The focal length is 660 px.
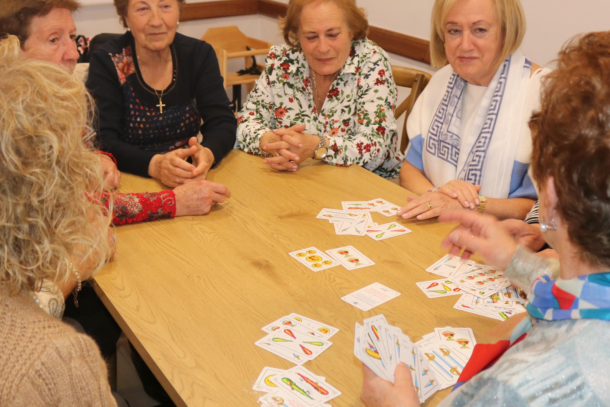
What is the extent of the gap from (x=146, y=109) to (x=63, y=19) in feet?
1.61

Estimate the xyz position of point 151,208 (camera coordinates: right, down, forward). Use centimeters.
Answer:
(-50, 2, 217)

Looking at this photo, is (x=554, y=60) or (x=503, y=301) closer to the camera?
(x=554, y=60)

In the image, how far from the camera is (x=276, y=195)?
2399mm

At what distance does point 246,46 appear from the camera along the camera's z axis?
6.04 m

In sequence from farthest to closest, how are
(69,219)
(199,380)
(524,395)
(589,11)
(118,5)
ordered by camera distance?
(589,11), (118,5), (199,380), (69,219), (524,395)

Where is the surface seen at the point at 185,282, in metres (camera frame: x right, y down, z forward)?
(-0.32, 0.21, 1.80)

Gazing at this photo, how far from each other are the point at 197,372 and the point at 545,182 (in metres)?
0.83

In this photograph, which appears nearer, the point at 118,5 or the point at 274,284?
the point at 274,284

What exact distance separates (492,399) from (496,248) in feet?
2.41

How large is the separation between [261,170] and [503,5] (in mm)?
1093

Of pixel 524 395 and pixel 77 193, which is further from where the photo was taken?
pixel 77 193

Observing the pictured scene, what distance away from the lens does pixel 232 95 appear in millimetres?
6155

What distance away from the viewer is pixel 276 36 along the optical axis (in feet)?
19.6

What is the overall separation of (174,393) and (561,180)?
2.87ft

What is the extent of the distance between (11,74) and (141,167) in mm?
1485

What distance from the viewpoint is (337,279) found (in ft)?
6.00

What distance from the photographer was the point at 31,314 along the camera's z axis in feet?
3.43

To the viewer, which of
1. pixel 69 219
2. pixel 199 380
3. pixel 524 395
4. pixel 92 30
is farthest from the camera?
pixel 92 30

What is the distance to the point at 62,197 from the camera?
1077mm

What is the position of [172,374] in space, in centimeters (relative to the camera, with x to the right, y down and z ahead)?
(-28, 37, 143)

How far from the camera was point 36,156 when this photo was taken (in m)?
1.04

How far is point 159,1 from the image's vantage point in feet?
9.03
